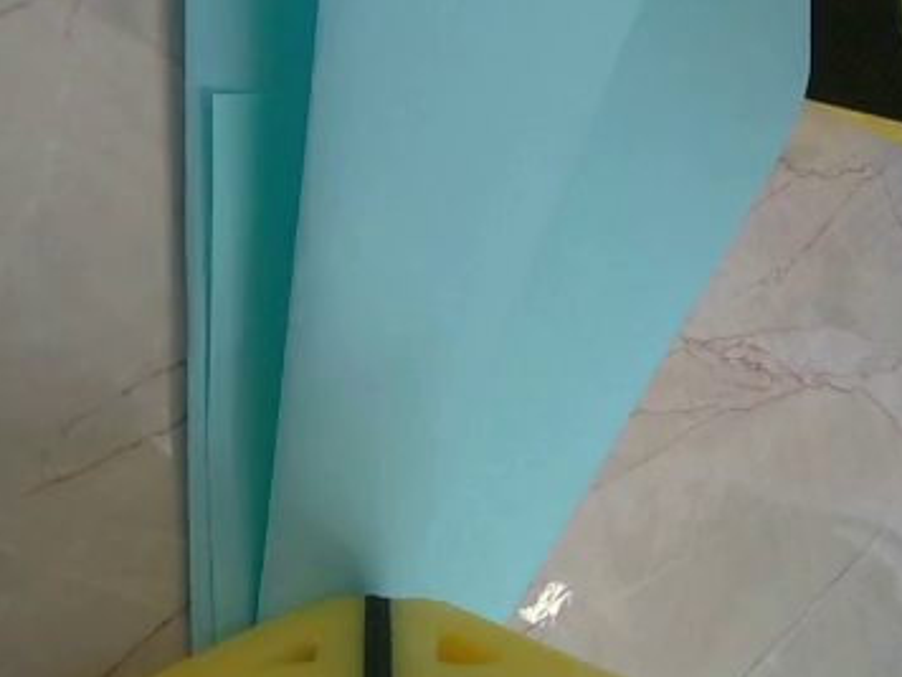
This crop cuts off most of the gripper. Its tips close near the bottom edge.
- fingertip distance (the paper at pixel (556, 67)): 0.06 m
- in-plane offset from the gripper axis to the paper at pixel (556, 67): 0.02 m right, 0.05 m up
